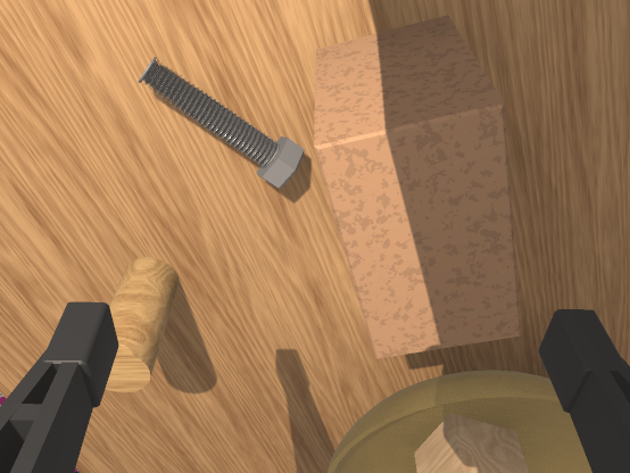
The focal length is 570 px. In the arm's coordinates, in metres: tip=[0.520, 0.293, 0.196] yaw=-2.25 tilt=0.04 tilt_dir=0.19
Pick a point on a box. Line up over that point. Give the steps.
Box: pixel (419, 187)
Spot straight below the gripper: (327, 109)
Offset right in the picture ≈ 0.024 m
Offset up in the picture ≈ 0.013 m, ignoring height (the point only appears below the landing spot because of the viewpoint)
Picture right, in the arm's axes = (cos(yaw), sin(yaw)) = (cos(-2.25), sin(-2.25)) = (-0.628, -0.778)
Picture up, in the arm's axes = (-sin(yaw), cos(yaw)) = (0.778, -0.628)
Move = offset right · picture right + offset up · picture up = 0.024 · (-0.628, -0.778) + 0.013 · (0.778, -0.628) = (-0.005, -0.027) m
New position = tip + move = (0.520, 0.293) + (-0.005, -0.027) = (0.515, 0.266) m
Distance to move = √((-0.005)² + (-0.027)²) = 0.027 m
Already lined up (within 0.02 m)? 0.027 ≥ 0.02, so no
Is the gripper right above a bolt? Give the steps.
Bolt: pixel (228, 125)
Spot straight below the gripper: (327, 109)
Offset right in the picture ≈ -0.038 m
Offset up in the picture ≈ -0.002 m
Picture right, in the arm's axes = (cos(yaw), sin(yaw)) = (cos(-2.25), sin(-2.25)) = (-0.628, -0.778)
Picture up, in the arm's axes = (-sin(yaw), cos(yaw)) = (0.778, -0.628)
Move = offset right · picture right + offset up · picture up = -0.038 · (-0.628, -0.778) + (-0.002) · (0.778, -0.628) = (0.022, 0.031) m
New position = tip + move = (0.520, 0.293) + (0.022, 0.031) = (0.542, 0.324) m
Distance to move = √(0.022² + 0.031²) = 0.038 m
Lined up (within 0.02 m)? 0.038 ≥ 0.02, so no
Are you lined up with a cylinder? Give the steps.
Cylinder: pixel (140, 321)
Spot straight below the gripper: (327, 109)
Offset right in the picture ≈ -0.076 m
Offset up in the picture ≈ -0.083 m
Picture right, in the arm's axes = (cos(yaw), sin(yaw)) = (cos(-2.25), sin(-2.25)) = (-0.628, -0.778)
Picture up, in the arm's axes = (-sin(yaw), cos(yaw)) = (0.778, -0.628)
Move = offset right · picture right + offset up · picture up = -0.076 · (-0.628, -0.778) + (-0.083) · (0.778, -0.628) = (-0.017, 0.111) m
New position = tip + move = (0.520, 0.293) + (-0.017, 0.111) = (0.503, 0.404) m
Distance to move = √((-0.017)² + 0.111²) = 0.112 m
Lined up (within 0.02 m)? 0.112 ≥ 0.02, so no
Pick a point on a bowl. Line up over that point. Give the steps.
Bowl: pixel (406, 434)
Spot straight below the gripper: (327, 109)
Offset right in the picture ≈ 0.059 m
Offset up in the picture ≈ -0.210 m
Picture right, in the arm's axes = (cos(yaw), sin(yaw)) = (cos(-2.25), sin(-2.25)) = (-0.628, -0.778)
Picture up, in the arm's axes = (-sin(yaw), cos(yaw)) = (0.778, -0.628)
Move = offset right · picture right + offset up · picture up = 0.059 · (-0.628, -0.778) + (-0.210) · (0.778, -0.628) = (-0.200, 0.086) m
New position = tip + move = (0.520, 0.293) + (-0.200, 0.086) = (0.320, 0.379) m
Distance to move = √((-0.200)² + 0.086²) = 0.218 m
Already lined up (within 0.02 m)? 0.218 ≥ 0.02, so no
